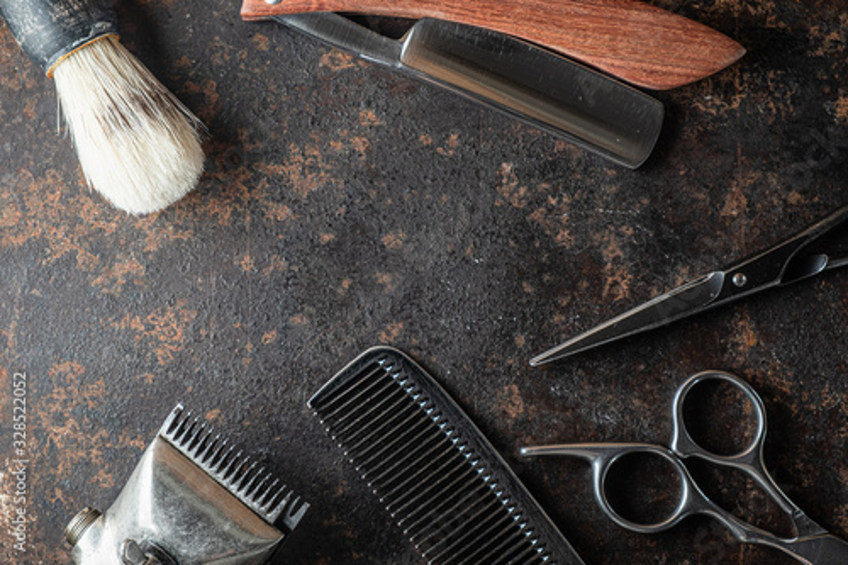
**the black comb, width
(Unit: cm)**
3.4 centimetres.

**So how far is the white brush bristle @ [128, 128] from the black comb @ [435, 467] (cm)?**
12.7 centimetres.

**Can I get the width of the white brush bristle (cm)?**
3.1 centimetres.

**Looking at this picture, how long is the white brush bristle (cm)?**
4.9 centimetres.

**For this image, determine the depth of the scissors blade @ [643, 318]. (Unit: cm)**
32.8 centimetres.

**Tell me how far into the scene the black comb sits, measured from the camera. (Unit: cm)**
33.6 centimetres.

